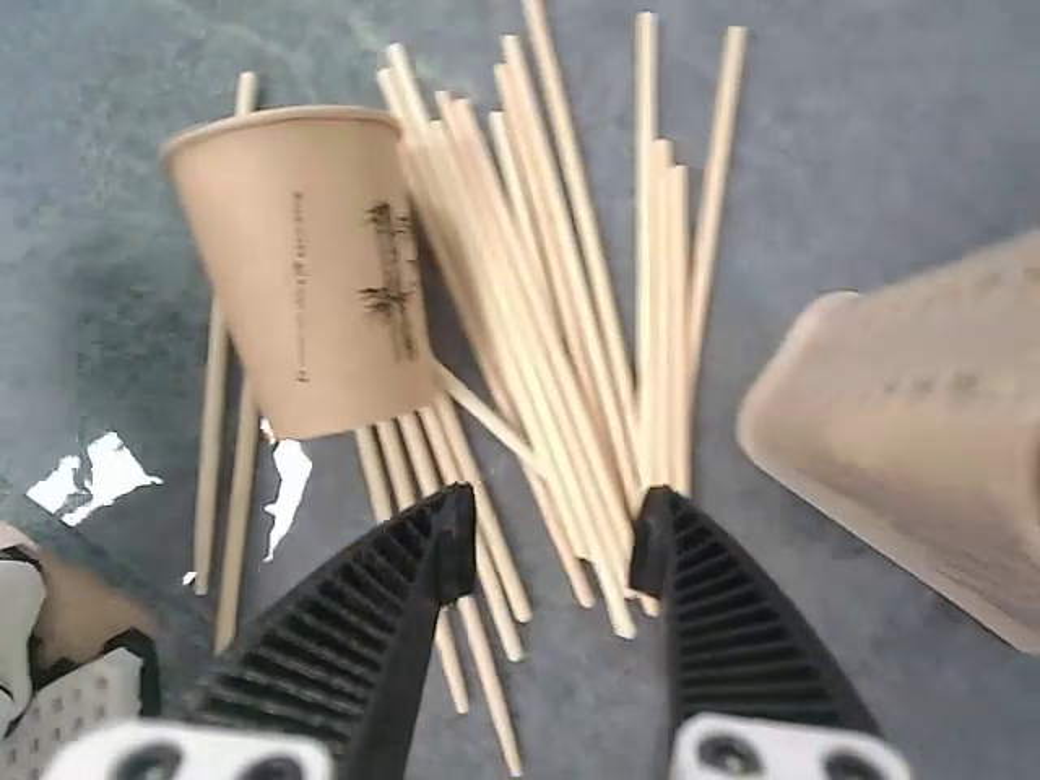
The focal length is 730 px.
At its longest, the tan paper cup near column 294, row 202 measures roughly 87 millimeters.
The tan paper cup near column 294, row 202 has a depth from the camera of 198 millimeters.
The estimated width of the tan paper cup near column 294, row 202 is 58 millimeters.
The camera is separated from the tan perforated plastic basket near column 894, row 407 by 161 millimeters.
